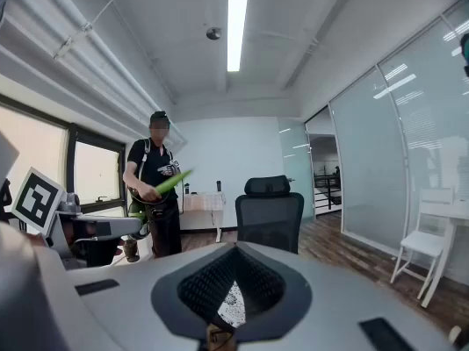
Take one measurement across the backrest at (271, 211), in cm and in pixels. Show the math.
Real span ≈ 50.2 cm
Endpoints: (235, 207), (302, 216)
Span in the image = sqrt((302 - 235)^2 + (216 - 207)^2) = 68 px
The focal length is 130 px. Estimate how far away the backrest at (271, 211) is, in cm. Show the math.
Depth = focal length * real span / span in the image = 130 * 50.2 / 68 = 96.0 cm
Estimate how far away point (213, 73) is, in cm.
229.0
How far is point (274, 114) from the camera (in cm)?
284.3
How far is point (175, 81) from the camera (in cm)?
230.3
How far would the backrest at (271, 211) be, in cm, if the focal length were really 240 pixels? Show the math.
Depth = focal length * real span / span in the image = 240 * 50.2 / 68 = 177.2 cm
